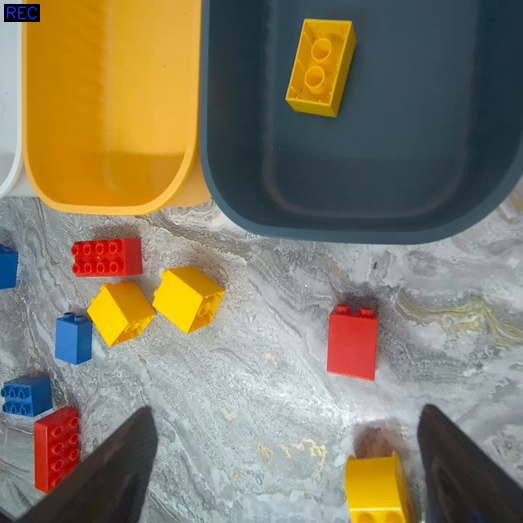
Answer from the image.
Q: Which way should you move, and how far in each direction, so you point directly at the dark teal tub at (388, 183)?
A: I'd say 2.8in right and 1.3in up.
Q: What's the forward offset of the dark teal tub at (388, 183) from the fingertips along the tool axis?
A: Estimated 5.4in.
